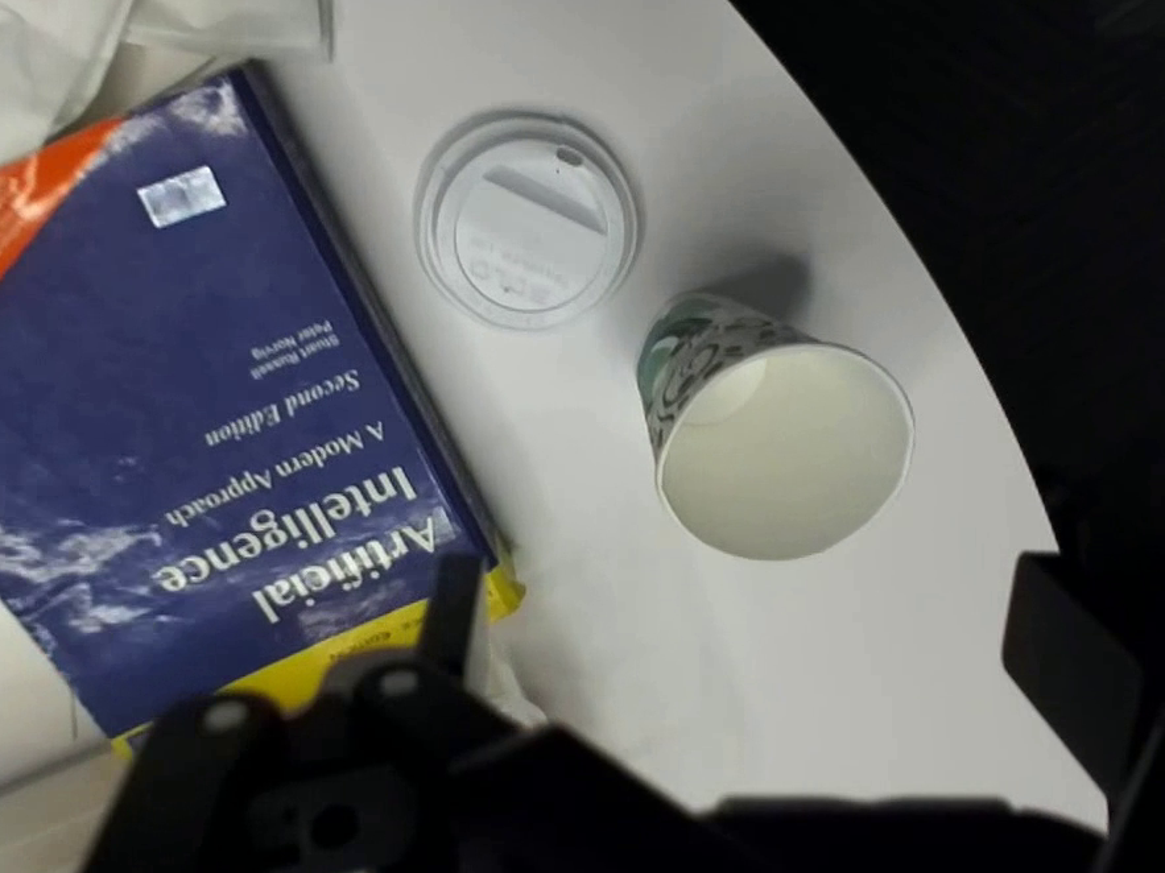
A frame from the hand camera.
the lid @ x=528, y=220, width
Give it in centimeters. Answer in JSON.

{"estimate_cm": 8.4}

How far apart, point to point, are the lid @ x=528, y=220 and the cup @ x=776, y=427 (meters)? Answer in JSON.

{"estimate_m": 0.121}

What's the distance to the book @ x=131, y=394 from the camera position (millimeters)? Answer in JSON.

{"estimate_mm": 351}

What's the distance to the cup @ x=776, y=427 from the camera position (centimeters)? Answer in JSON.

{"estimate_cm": 35.6}

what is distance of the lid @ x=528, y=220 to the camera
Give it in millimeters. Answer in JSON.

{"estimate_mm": 367}

